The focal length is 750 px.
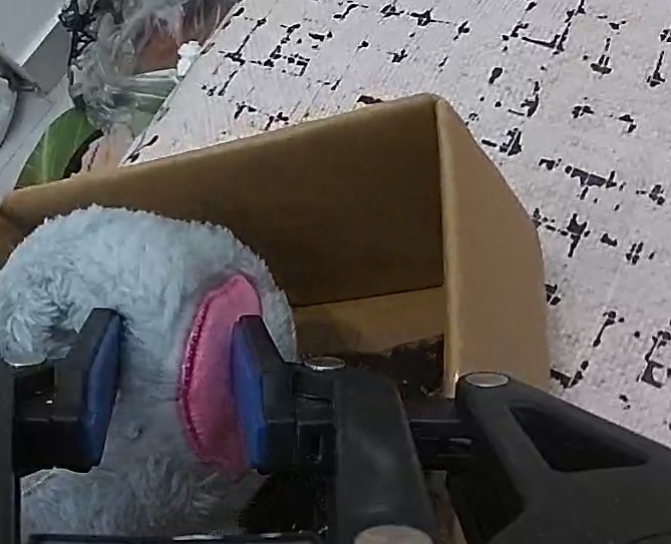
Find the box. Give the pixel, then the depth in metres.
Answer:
(354,210), 0.205 metres

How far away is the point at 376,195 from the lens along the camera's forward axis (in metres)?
0.20

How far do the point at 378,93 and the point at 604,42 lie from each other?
0.293 feet

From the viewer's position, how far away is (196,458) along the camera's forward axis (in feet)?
0.45

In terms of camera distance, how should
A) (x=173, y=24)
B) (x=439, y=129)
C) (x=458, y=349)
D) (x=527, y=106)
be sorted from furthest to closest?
(x=173, y=24)
(x=527, y=106)
(x=439, y=129)
(x=458, y=349)

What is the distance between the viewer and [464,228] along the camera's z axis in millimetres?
149

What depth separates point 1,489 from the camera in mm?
64

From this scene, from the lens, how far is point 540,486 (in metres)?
0.07

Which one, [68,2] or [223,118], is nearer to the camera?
[223,118]

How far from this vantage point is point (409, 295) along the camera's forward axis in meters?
0.24

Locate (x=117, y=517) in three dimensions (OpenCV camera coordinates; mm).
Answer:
(-42, 51, 142)

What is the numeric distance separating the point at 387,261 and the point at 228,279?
9.5cm

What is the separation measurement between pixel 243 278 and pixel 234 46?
0.22m

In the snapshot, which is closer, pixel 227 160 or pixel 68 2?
pixel 227 160

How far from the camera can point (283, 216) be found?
8.36 inches

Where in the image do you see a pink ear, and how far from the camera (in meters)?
[213, 379], 0.130 meters

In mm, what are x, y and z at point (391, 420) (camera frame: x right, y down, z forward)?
(7, 18, 88)

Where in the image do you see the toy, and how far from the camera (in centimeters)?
(112, 279), 13.5 centimeters

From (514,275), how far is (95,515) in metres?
0.11

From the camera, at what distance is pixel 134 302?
13.2cm
